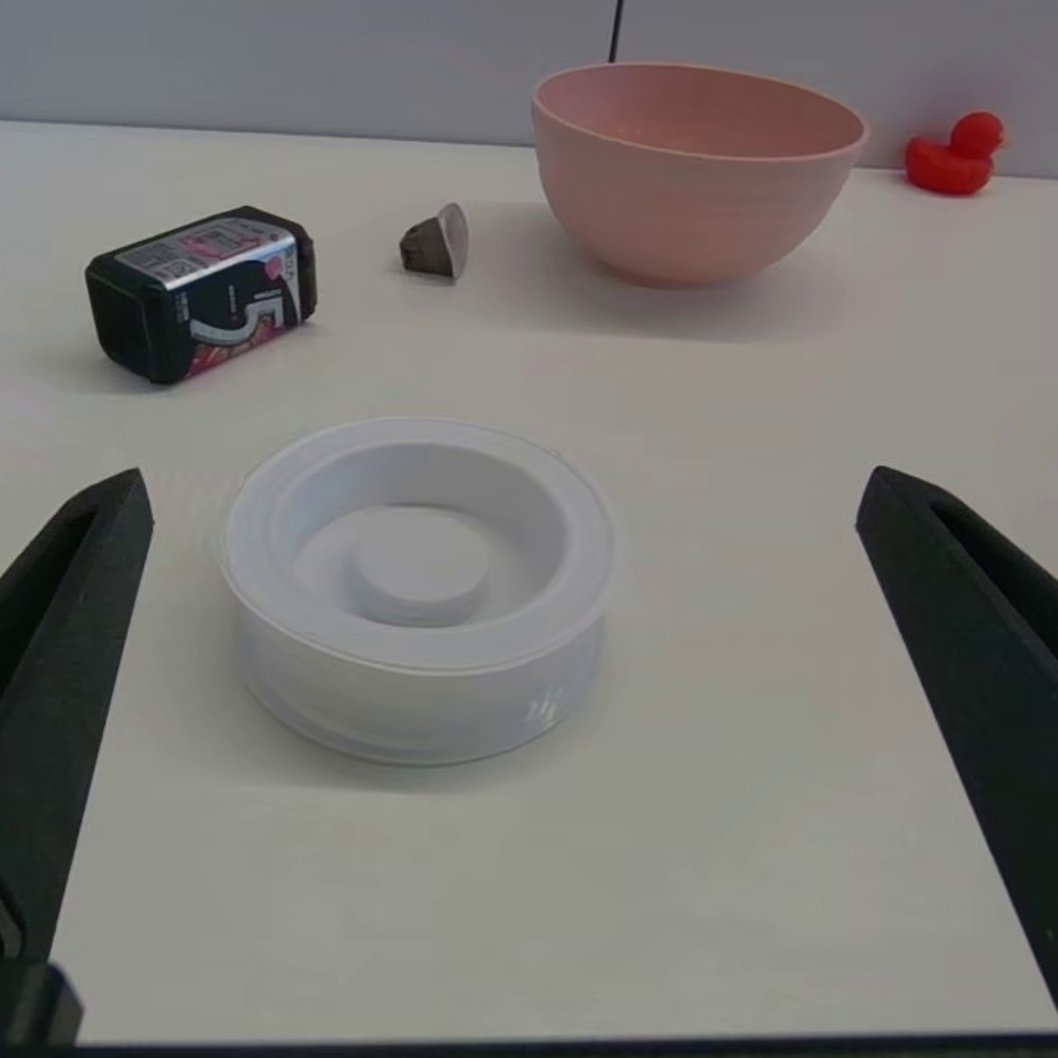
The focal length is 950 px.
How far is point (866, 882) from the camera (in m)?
0.210
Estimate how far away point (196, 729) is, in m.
0.236
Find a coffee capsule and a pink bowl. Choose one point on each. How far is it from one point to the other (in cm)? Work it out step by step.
Coffee capsule: at (438, 246), depth: about 43.4 cm
Pink bowl: at (695, 171), depth: about 37.0 cm
Difference in the image plane: about 10.2 cm
Depth difference = 43.4 - 37.0 = 6.4 cm
Distance = sqrt(difference in the image plane^2 + depth difference^2) = sqrt(10.2^2 + 6.4^2) = 12.0 cm
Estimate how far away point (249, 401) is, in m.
0.353
